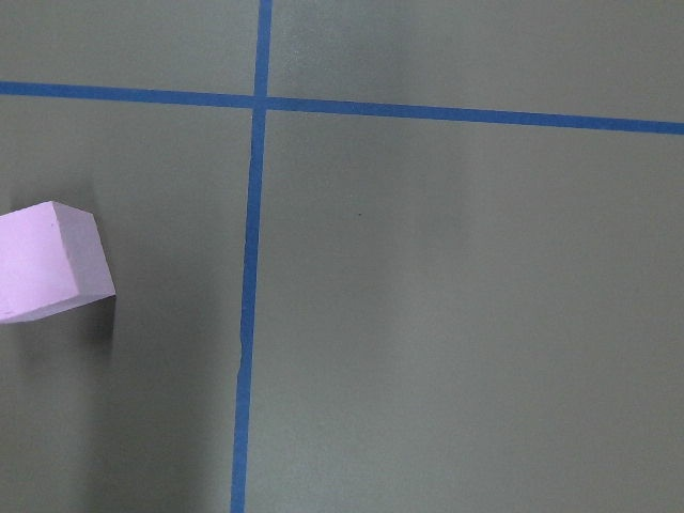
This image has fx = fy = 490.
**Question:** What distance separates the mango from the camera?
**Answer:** can't see any mango

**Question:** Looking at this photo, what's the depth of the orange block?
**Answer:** no orange block in this image

